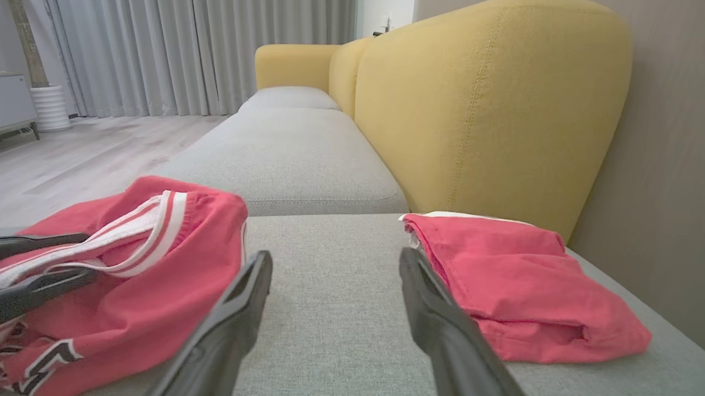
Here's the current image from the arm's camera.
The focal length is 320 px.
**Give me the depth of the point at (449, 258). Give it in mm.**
275 millimetres

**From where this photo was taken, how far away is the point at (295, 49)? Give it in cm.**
268.3 centimetres

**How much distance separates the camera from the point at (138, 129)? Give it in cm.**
268.6 centimetres

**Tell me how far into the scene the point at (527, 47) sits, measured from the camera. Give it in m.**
0.526 metres

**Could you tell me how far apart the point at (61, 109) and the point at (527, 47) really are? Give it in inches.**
138.2 inches

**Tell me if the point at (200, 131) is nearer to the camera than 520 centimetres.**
Yes

